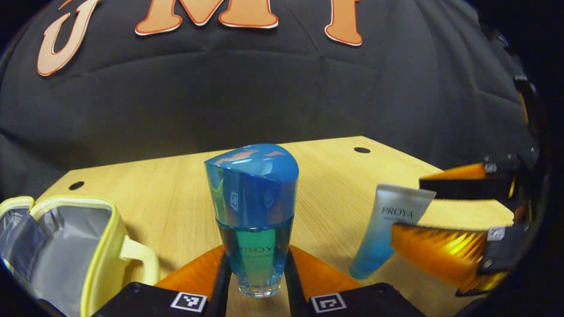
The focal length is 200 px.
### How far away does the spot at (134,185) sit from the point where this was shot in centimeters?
roughly 34.3 centimetres

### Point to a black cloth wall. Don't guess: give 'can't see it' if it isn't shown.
(247,92)

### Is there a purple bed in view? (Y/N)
N

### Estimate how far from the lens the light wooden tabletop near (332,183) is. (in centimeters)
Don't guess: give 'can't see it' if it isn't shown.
roughly 37.8 centimetres

